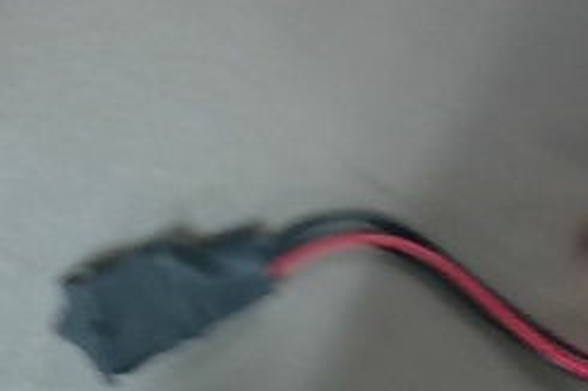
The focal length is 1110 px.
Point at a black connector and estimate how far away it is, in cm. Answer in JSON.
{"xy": [145, 298], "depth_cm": 19.6}
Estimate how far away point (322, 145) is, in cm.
20.7
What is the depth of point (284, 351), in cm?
21.3
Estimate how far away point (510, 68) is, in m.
0.206
